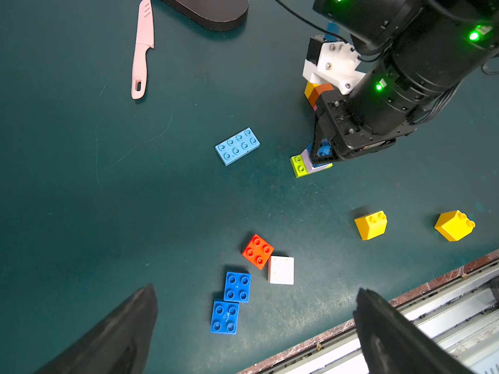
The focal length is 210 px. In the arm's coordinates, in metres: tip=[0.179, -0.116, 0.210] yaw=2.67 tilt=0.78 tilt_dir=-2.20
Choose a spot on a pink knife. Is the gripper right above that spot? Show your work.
Pink knife: at (145, 32)
Where the gripper would land: (234, 270)
Offset right in the picture ~ -0.161 m
Offset up in the picture ~ 0.356 m
Picture right, in the arm's axes = (cos(yaw), sin(yaw)) = (cos(2.67), sin(2.67)) = (-0.891, 0.454)
Picture up, in the arm's axes = (-sin(yaw), cos(yaw)) = (-0.454, -0.891)
Move = offset right * picture right + offset up * picture up = -0.161 * (-0.891, 0.454) + 0.356 * (-0.454, -0.891) = (-0.018, -0.390) m
Goal = tip + move = (0.179, -0.116) + (-0.018, -0.390) = (0.161, -0.506) m
Length of the move = sqrt((-0.018)**2 + (-0.390)**2) = 0.390 m
Lined up (within 0.02 m)? 0.390 >= 0.02, so no
